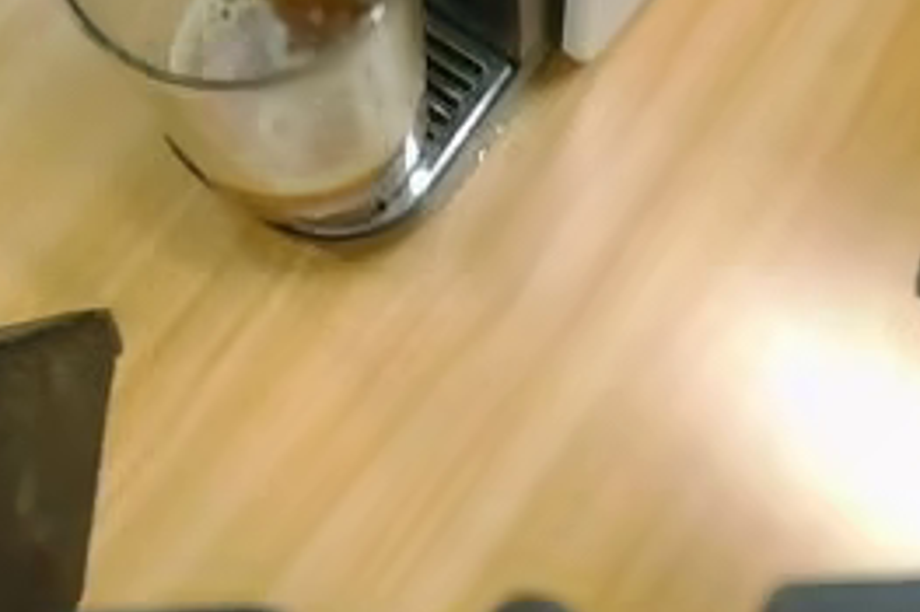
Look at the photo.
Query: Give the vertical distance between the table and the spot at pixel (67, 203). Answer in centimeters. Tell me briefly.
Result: The spot at pixel (67, 203) is 0 centimetres above the table.
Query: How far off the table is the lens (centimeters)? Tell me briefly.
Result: The camera is 28 centimetres above the table.
